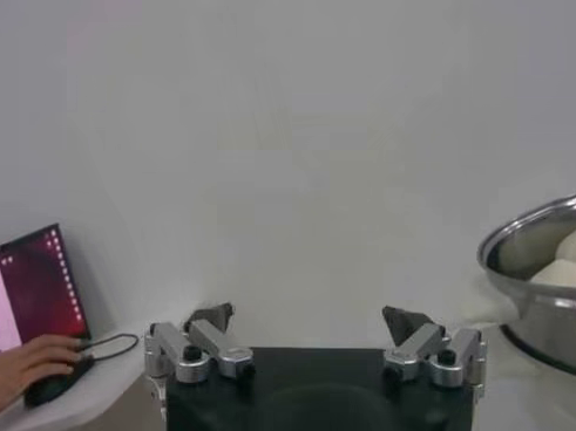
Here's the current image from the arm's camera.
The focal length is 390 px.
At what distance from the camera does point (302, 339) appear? 762 millimeters
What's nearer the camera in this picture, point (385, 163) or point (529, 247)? point (529, 247)
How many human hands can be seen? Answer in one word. One
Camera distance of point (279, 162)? 719 millimeters
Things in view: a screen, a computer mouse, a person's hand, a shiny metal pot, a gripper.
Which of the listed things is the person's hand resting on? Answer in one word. Mouse
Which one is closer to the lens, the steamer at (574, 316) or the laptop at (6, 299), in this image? the steamer
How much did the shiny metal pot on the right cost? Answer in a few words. Can't tell from the photo
